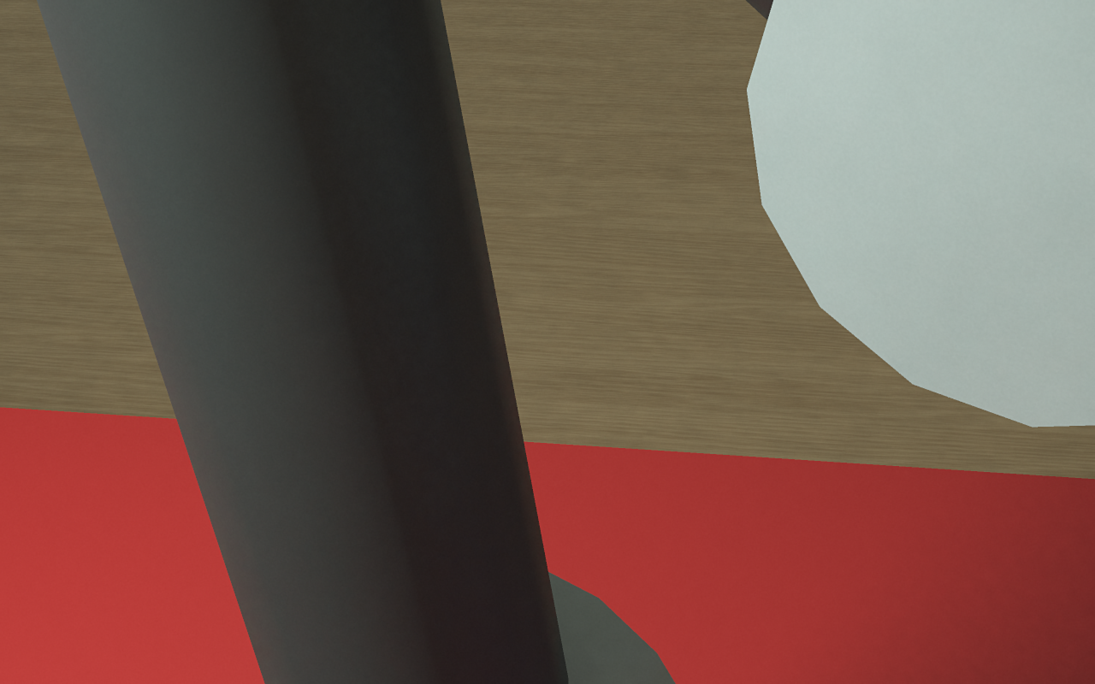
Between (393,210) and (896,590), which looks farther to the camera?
(896,590)

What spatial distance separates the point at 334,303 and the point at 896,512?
0.53 metres

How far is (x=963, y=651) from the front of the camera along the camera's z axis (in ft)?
2.10

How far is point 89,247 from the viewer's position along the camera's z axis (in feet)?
7.97

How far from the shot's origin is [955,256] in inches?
9.37

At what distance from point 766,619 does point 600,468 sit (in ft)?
0.49

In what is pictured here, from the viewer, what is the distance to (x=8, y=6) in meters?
3.59

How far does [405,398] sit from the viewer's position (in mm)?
284

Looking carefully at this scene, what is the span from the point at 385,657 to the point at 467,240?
4.12 inches

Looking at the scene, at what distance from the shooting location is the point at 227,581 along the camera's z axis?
0.69m

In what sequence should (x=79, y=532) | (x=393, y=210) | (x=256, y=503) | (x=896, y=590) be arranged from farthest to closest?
1. (x=79, y=532)
2. (x=896, y=590)
3. (x=256, y=503)
4. (x=393, y=210)

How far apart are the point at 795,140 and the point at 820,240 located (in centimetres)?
2.1

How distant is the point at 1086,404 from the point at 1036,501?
0.54m

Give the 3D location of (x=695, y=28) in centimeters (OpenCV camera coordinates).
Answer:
(39.4, -83.6, 339.0)

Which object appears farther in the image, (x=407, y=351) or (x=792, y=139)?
(x=407, y=351)

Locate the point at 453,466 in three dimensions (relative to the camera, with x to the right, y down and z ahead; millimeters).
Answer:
(-22, 29, 298)

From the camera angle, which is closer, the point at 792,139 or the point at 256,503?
the point at 792,139

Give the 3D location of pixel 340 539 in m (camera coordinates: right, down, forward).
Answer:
(-0.048, 0.046, 0.294)

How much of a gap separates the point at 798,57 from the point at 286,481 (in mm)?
144

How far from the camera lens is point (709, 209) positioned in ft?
8.31

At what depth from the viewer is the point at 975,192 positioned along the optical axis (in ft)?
0.75

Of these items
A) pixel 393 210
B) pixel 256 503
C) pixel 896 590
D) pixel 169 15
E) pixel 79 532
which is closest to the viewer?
pixel 169 15

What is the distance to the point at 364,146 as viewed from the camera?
0.850 feet
